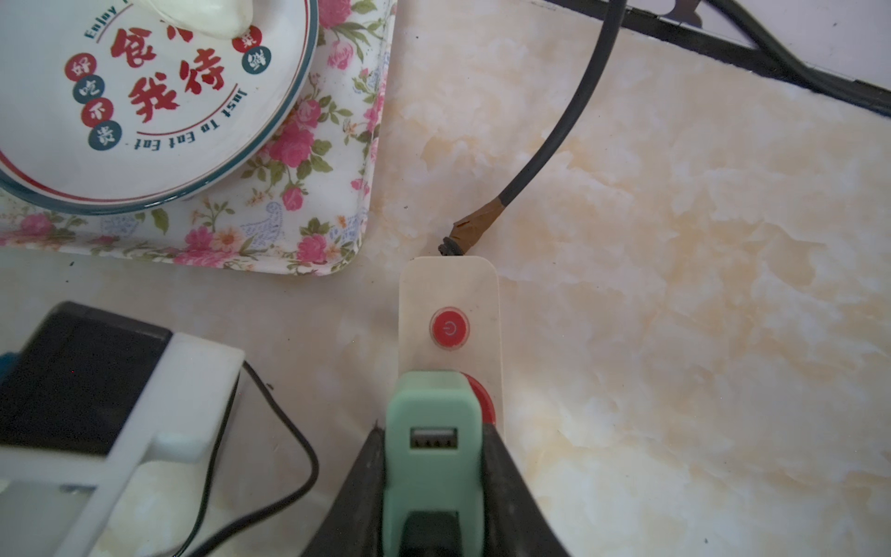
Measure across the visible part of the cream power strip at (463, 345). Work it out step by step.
True span ~ 4.6 cm
Edges: (398, 348), (501, 344)
Span in the image = sqrt((501 - 398)**2 + (348 - 344)**2) = 103 px
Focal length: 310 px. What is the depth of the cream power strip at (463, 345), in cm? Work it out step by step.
Depth = focal length * true span / span in the image = 310 * 4.6 / 103 = 13.8 cm
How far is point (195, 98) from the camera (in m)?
0.184
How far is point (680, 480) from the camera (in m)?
0.154
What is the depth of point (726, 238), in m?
0.176
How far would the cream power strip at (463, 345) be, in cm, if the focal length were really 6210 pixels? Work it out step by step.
Depth = focal length * true span / span in the image = 6210 * 4.6 / 103 = 277.3 cm
